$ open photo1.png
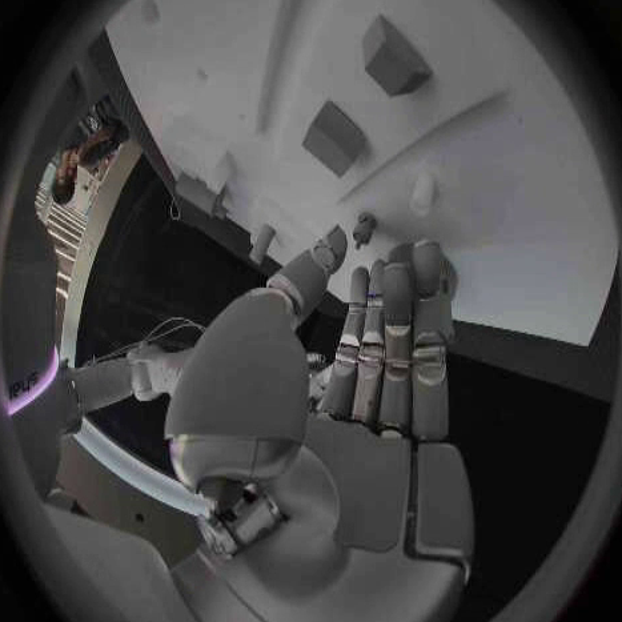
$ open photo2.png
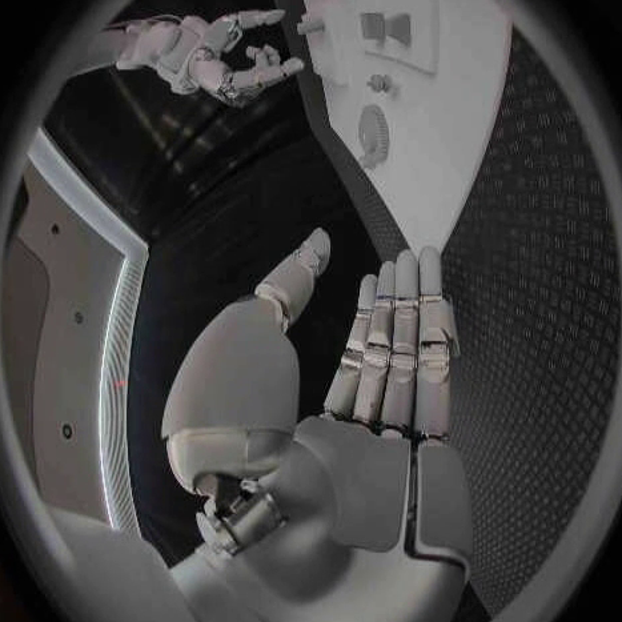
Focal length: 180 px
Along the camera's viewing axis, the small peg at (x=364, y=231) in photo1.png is 11.0 cm out.
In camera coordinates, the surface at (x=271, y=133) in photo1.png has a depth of 9.1 cm.
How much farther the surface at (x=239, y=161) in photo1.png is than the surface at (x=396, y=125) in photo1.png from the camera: 8.0 cm.
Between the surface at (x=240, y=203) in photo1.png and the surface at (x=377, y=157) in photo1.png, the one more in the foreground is the surface at (x=377, y=157) in photo1.png.
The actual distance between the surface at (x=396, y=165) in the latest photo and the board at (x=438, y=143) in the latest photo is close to 8.2 cm.
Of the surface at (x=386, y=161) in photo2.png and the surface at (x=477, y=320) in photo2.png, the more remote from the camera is the surface at (x=386, y=161) in photo2.png.
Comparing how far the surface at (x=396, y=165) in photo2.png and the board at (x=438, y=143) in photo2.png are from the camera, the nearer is the board at (x=438, y=143) in photo2.png.
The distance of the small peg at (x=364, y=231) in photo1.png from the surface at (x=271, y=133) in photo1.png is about 7.8 cm.
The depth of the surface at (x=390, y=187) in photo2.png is 20.4 cm.
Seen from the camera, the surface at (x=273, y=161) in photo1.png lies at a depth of 11.2 cm.
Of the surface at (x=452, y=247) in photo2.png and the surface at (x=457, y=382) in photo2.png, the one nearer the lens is the surface at (x=452, y=247) in photo2.png.
